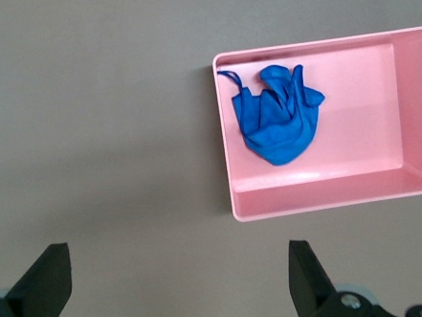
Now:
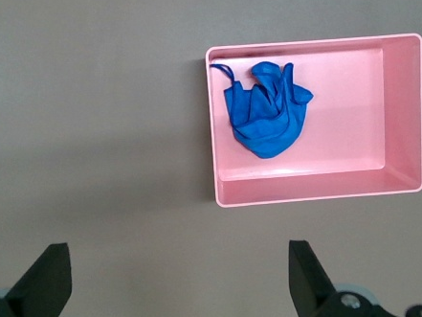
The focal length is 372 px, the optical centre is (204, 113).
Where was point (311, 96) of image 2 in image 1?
[323, 97]
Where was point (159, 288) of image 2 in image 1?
[177, 309]
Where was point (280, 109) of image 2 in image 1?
[293, 114]
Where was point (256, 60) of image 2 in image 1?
[264, 64]
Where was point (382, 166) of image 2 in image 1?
[400, 165]
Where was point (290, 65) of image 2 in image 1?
[299, 67]
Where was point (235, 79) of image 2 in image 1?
[243, 85]
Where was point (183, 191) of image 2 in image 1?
[196, 205]
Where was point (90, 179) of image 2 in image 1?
[98, 199]
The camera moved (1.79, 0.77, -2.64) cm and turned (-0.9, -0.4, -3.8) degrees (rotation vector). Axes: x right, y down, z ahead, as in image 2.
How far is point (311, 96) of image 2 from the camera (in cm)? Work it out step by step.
In image 1: (323, 97)
Lens distortion: small
With the camera's turn undone = (323, 97) rotated by (0.9, 0.4, 3.8) degrees = (327, 99)
Disparity in x = 327 − 311 = 16 px
Pixels from centre = 327 − 204 = 123 px
Depth = (focal length × move right − pixels from centre × move ahead) ÷ disparity = (372 × 1.79 − 123 × (-2.64)) ÷ 16 = (665.88 − (-324.72)) ÷ 16 = 990.6 ÷ 16 = 61.9 cm
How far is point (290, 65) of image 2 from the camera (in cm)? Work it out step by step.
In image 1: (299, 67)
Lens distortion: small
With the camera's turn undone = (299, 67) rotated by (0.9, 0.4, 3.8) degrees = (305, 67)
Disparity in x = 305 − 290 = 15 px
Pixels from centre = 305 − 204 = 101 px
Depth = (focal length × move right − pixels from centre × move ahead) ÷ disparity = (372 × 1.79 − 101 × (-2.64)) ÷ 15 = (665.88 − (-266.64)) ÷ 15 = 932.52 ÷ 15 = 62.2 cm
